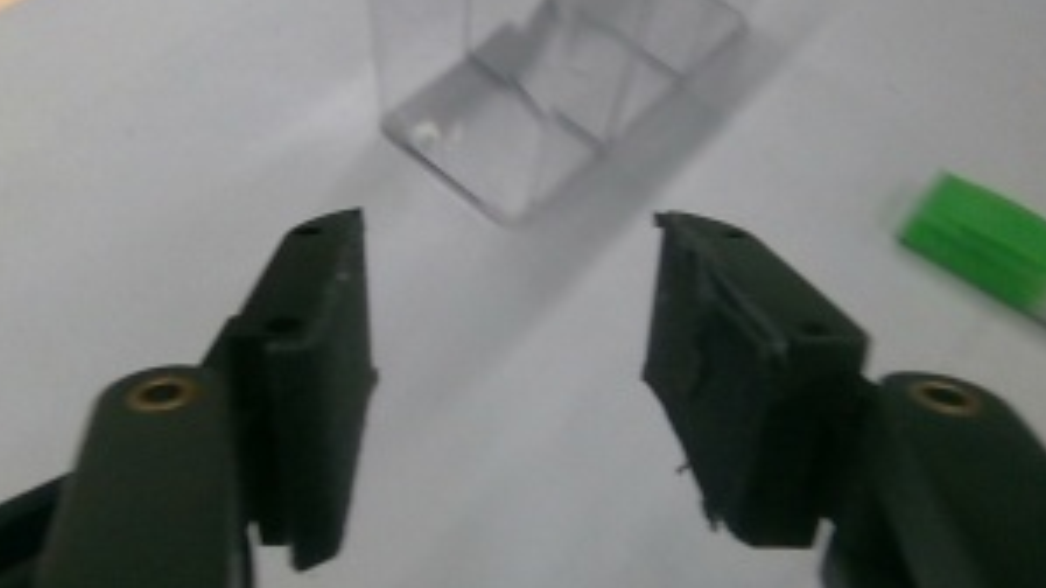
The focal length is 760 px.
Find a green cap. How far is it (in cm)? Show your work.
Pixel: (970, 232)
Endpoints: (974, 280), (1017, 204)
Apparent span = sqrt((1017 - 974)^2 + (280 - 204)^2) = 87 px
Actual span ≈ 2.4 cm
Depth = focal length * actual span / apparent span = 760 * 2.4 / 87 = 21.0 cm
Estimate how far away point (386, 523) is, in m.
0.179
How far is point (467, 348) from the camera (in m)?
0.201
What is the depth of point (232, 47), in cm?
25.3
